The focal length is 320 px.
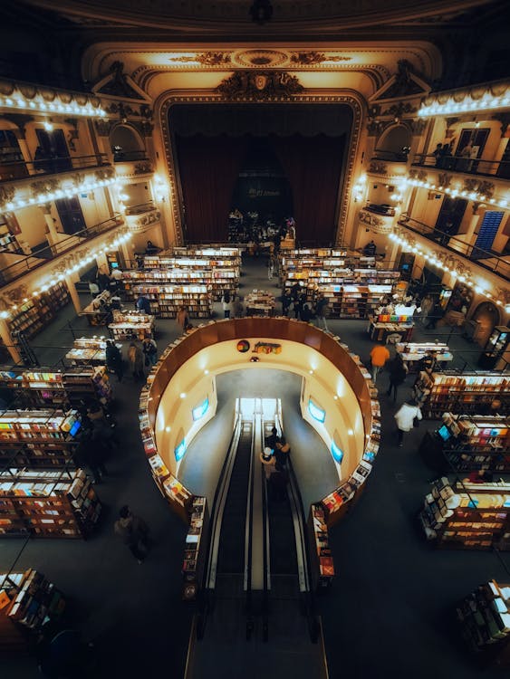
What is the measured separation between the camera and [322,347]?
33.6 ft

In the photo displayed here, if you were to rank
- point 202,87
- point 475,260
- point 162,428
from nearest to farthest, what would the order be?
point 162,428 → point 475,260 → point 202,87

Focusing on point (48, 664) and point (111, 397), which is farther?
point (111, 397)

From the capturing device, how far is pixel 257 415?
37.1 ft

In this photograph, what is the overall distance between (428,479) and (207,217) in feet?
55.6

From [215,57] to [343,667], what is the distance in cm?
1865

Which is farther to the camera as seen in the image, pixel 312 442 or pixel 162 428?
pixel 312 442

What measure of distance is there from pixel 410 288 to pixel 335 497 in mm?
11930

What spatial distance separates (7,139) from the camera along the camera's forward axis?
37.7 feet

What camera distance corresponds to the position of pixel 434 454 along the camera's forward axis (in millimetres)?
7371

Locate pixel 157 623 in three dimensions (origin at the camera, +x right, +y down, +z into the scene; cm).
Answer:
(-156, 452, 512)

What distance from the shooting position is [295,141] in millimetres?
16828

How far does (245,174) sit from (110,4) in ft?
34.3

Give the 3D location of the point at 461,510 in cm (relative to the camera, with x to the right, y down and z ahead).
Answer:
(359, 297, 559)

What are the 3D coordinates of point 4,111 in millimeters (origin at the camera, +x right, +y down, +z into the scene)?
(-7373, -6718, 9500)

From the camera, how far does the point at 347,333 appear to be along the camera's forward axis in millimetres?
12094

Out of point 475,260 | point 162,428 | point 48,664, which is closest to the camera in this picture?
point 48,664

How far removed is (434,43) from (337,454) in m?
14.8

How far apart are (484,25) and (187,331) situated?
13779 millimetres

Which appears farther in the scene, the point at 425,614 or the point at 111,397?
the point at 111,397

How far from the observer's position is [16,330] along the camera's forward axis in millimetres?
11000

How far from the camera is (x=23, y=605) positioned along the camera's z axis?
15.4 ft

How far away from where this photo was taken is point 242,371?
13820 millimetres
